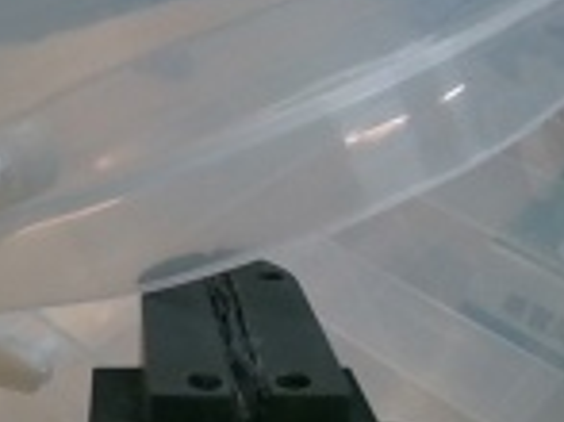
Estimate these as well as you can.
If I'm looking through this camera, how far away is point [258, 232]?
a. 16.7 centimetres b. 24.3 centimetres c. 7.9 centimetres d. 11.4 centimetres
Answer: d. 11.4 centimetres
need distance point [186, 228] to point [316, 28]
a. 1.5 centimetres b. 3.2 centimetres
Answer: b. 3.2 centimetres
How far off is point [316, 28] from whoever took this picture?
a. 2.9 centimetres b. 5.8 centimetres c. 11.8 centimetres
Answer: c. 11.8 centimetres
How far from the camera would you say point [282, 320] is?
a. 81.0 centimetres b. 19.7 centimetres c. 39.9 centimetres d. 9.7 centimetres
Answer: d. 9.7 centimetres
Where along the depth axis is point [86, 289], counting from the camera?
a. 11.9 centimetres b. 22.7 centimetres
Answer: a. 11.9 centimetres
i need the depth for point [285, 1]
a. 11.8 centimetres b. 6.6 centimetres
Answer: a. 11.8 centimetres
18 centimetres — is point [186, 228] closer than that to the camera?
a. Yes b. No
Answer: a. Yes
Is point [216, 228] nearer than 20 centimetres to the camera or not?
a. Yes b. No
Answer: a. Yes
